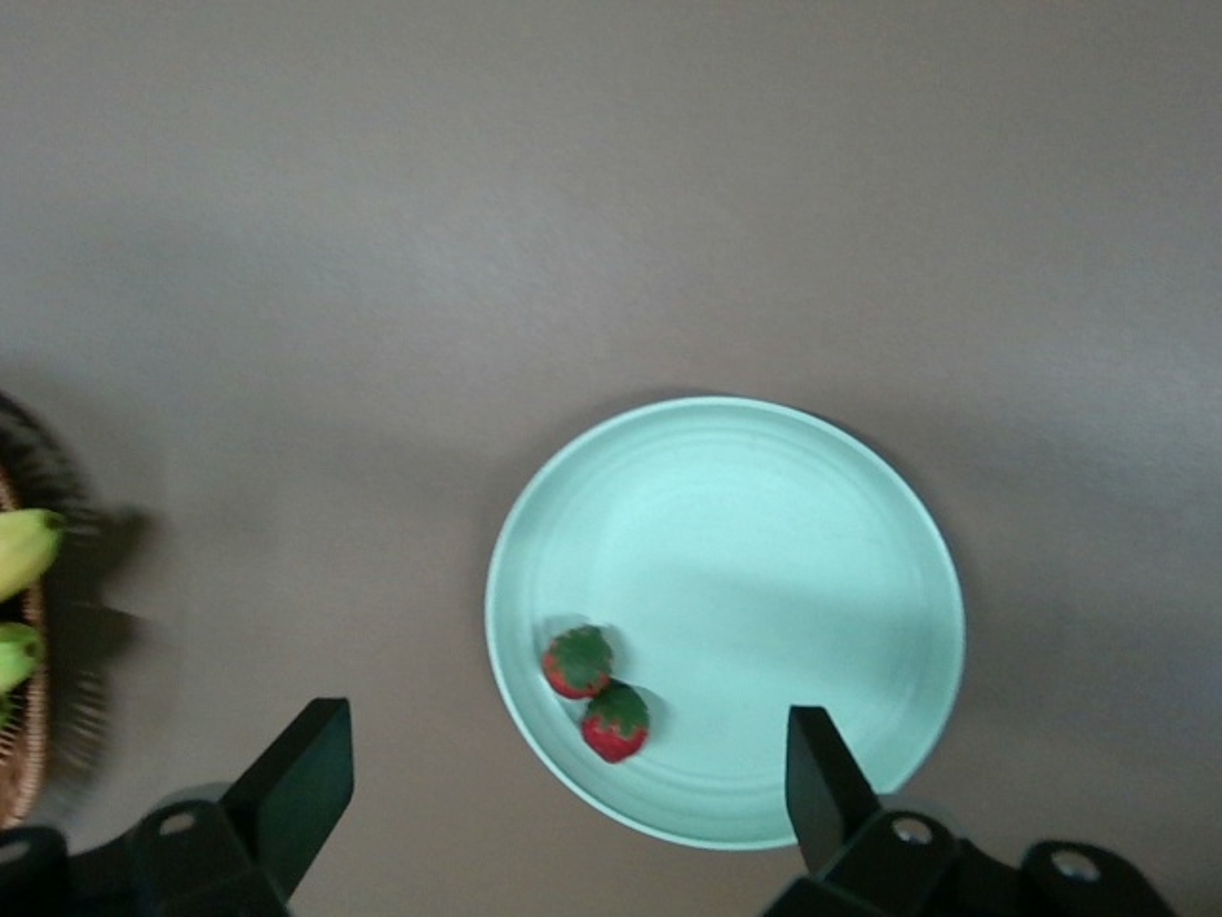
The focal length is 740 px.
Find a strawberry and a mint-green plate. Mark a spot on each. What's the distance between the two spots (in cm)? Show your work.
Strawberry: pixel (579, 654), depth ≈ 32.2 cm
Mint-green plate: pixel (760, 572), depth ≈ 32.4 cm
Gap in the image plane ≈ 8.7 cm
Depth gap = 32.4 - 32.2 = 0.2 cm
Straight-line distance = √(gap in the image plane² + depth gap²) = √(8.7² + 0.2²) = 8.7 cm
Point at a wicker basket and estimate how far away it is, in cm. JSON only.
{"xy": [20, 610], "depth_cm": 36.7}
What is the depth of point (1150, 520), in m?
0.30
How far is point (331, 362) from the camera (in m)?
0.35
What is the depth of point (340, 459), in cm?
35.9
